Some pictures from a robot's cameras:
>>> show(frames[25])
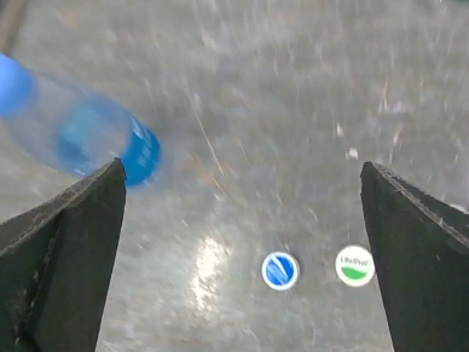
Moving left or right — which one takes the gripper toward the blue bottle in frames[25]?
Left.
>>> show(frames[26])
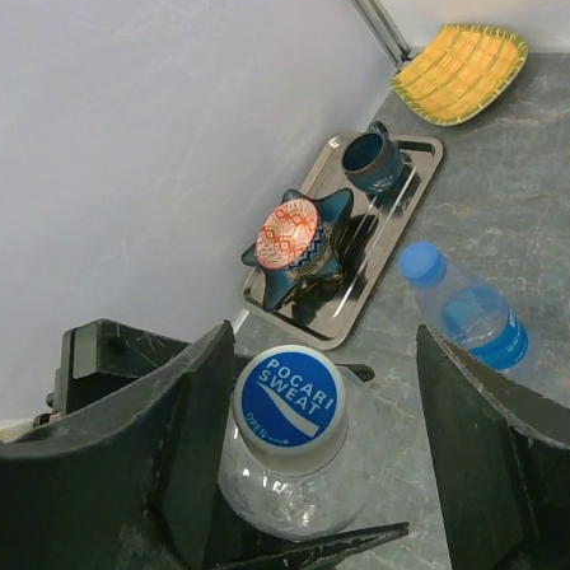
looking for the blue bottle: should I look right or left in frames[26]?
Right.
